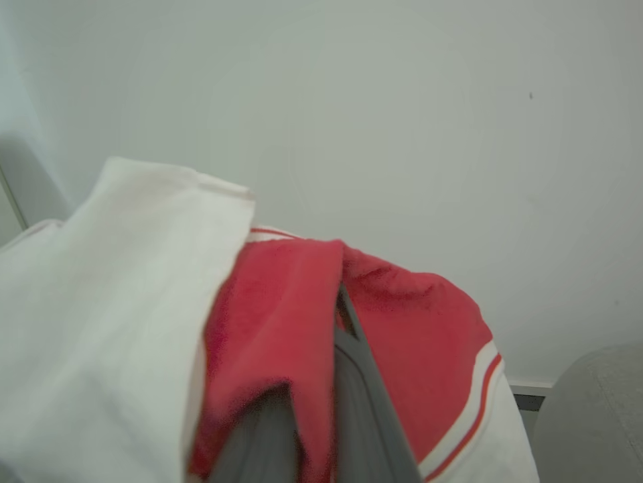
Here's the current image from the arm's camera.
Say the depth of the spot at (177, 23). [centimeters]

60.6 centimeters

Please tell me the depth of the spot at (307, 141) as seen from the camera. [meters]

0.606 meters

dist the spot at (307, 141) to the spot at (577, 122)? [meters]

0.417 meters

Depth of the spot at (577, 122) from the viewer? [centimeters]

46.6 centimeters

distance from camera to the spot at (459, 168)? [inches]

21.2 inches

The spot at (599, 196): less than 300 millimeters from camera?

nope

